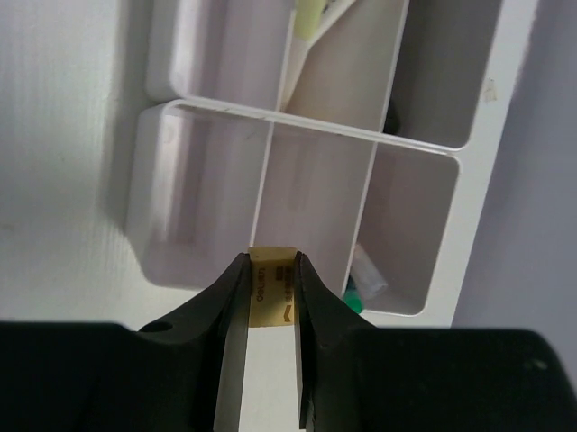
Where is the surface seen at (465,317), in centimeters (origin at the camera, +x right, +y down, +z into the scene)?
(26.1, 14.2, 51.7)

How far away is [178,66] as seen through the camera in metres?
0.23

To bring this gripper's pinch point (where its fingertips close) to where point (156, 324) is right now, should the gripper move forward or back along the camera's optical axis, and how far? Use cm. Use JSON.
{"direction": "back", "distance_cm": 7.4}

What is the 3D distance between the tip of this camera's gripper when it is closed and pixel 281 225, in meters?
0.10

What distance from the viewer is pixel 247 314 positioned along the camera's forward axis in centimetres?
8.4

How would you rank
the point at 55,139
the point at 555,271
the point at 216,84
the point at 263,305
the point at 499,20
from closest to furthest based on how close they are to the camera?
the point at 263,305, the point at 499,20, the point at 55,139, the point at 216,84, the point at 555,271

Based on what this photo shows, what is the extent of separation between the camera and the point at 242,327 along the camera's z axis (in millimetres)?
76

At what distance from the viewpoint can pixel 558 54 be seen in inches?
17.23

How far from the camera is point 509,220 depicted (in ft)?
1.56

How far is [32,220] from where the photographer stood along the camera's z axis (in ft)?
0.68

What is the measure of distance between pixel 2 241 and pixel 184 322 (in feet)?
0.62

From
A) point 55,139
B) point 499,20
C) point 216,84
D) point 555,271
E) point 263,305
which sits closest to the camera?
point 263,305

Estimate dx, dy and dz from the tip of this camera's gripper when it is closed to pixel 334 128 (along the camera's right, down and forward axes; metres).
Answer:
(0.029, -0.063, 0.028)

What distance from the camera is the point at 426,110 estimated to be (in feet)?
0.69

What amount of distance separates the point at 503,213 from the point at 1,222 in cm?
54.0

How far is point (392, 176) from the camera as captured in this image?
8.85 inches

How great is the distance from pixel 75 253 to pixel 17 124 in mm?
81

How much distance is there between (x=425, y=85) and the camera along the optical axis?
21.2 centimetres

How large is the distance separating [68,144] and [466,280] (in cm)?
51.8

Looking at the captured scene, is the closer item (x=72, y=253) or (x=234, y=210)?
(x=234, y=210)

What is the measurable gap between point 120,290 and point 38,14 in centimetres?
16.9

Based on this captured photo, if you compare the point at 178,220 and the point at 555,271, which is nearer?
the point at 178,220

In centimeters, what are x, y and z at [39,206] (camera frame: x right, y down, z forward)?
(-14.8, -0.9, 20.7)

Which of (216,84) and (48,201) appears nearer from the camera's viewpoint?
(48,201)

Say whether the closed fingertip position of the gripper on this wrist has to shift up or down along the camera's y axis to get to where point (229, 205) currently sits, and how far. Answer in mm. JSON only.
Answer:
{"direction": "up", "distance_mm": 26}

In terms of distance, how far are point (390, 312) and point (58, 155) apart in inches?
8.50

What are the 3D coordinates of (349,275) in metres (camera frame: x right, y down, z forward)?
(0.035, 0.031, 0.203)
